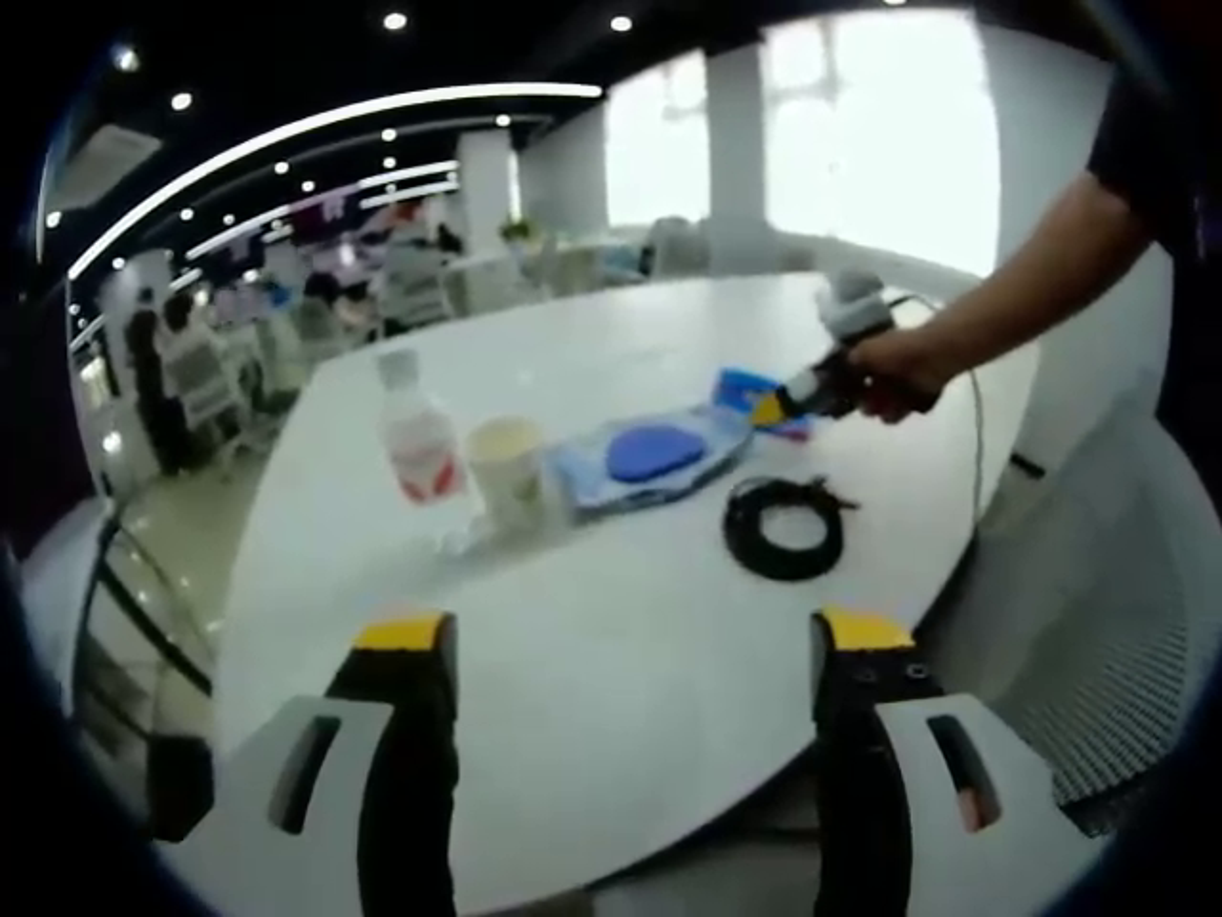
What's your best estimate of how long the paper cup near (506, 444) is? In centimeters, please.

9.5

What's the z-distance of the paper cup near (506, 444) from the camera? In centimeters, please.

31.4

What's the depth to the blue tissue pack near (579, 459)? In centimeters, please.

40.6

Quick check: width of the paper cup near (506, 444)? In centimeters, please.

5.6

